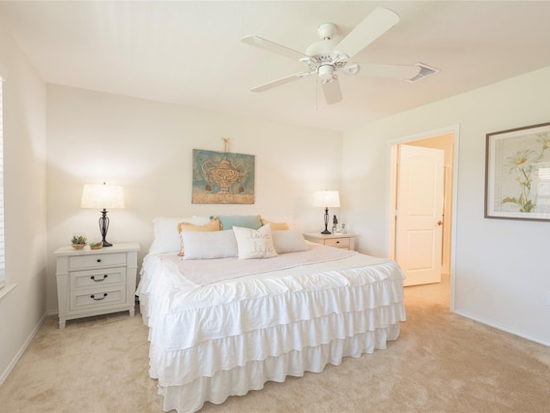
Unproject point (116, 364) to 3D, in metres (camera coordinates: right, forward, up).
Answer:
(-1.13, 2.13, -1.13)

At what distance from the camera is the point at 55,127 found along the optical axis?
301 cm

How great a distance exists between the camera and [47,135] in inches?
117

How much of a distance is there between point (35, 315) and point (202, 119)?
259 cm

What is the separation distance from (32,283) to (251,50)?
2679 millimetres

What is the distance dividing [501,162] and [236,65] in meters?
2.60

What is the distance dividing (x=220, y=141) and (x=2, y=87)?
6.96ft

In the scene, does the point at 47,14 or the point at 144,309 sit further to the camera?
the point at 144,309

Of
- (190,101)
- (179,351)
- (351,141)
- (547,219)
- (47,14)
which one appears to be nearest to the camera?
(179,351)

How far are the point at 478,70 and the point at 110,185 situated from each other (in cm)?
370

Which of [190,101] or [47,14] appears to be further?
[190,101]

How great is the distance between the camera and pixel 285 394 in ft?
5.88

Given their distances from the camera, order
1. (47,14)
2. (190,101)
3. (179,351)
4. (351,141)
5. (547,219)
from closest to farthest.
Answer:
(179,351)
(47,14)
(547,219)
(190,101)
(351,141)

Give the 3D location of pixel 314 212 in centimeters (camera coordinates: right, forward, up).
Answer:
(62, 447, -9)

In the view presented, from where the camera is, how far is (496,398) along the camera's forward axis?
1.73 meters

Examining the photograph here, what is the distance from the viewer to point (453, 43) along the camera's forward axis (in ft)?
6.68

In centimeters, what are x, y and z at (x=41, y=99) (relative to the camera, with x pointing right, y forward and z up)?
(-219, 281, 101)

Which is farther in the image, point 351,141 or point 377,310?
point 351,141

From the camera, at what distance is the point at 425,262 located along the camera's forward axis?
4.10 m

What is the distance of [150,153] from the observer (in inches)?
134

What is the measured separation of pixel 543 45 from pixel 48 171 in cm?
441

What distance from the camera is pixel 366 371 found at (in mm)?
2015

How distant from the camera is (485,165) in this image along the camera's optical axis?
2807 millimetres
